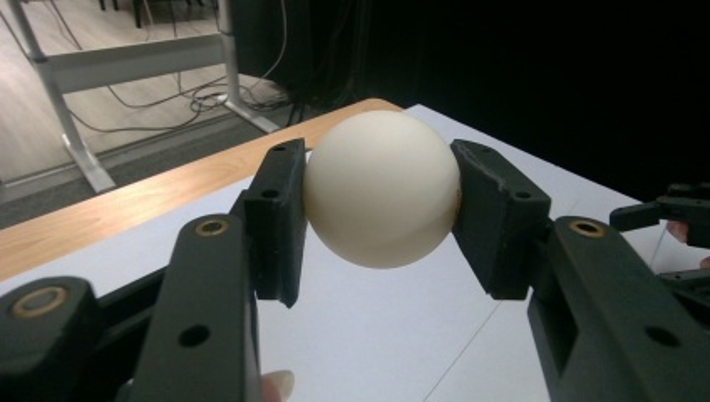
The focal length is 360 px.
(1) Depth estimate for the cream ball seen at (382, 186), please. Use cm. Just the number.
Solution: 9.5
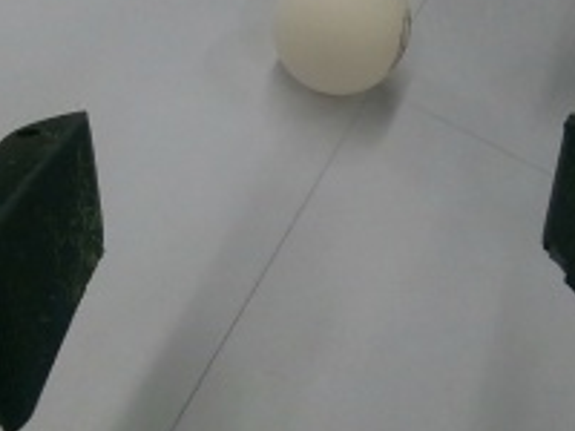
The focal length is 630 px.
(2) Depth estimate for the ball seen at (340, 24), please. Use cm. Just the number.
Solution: 16.6
